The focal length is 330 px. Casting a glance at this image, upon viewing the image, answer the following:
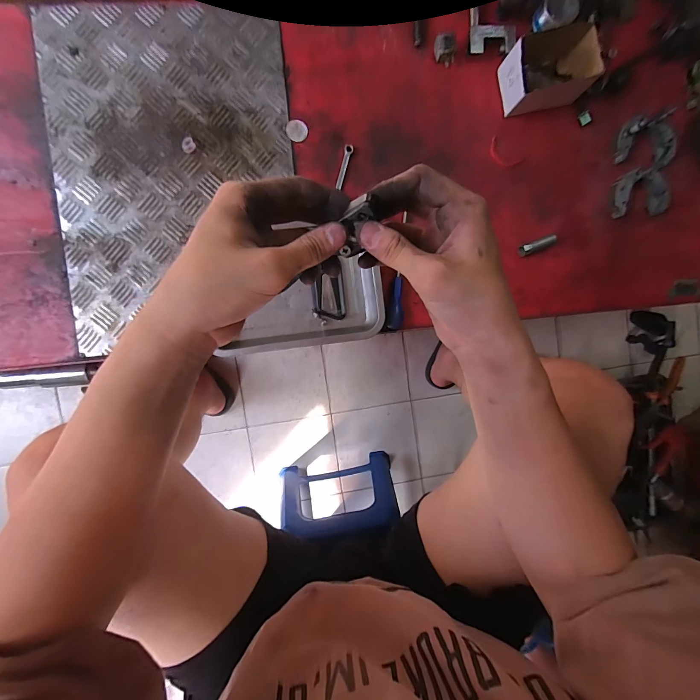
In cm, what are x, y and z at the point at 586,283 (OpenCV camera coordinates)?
(45.7, -12.8, 64.1)

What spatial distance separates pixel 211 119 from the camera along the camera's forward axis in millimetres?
578

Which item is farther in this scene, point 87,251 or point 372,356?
point 372,356

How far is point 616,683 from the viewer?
0.207 meters

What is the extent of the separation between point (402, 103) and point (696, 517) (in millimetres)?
1271

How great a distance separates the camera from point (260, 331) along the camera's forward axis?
604 mm

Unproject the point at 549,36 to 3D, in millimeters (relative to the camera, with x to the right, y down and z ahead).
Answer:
(335, -524, 555)

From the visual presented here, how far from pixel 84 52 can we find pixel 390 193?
702 millimetres

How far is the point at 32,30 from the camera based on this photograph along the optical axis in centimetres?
54.5

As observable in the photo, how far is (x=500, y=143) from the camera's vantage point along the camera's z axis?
2.045 feet

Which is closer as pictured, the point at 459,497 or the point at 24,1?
the point at 459,497

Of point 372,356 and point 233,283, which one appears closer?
point 233,283

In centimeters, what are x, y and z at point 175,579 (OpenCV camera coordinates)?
(-15.8, 20.8, 30.0)

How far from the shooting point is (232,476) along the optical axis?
2.591ft

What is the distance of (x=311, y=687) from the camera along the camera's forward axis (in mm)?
251

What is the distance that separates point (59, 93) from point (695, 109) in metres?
1.140

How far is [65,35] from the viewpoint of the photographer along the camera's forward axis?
549 millimetres

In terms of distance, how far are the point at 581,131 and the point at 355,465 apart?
837 mm

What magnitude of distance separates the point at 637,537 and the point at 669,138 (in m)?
0.926

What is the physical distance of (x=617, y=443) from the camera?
0.986 feet

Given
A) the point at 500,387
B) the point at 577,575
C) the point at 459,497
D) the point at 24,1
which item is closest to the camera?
the point at 500,387

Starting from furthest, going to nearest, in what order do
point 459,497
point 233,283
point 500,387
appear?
point 459,497 → point 500,387 → point 233,283

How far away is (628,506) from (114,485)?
3.667 feet
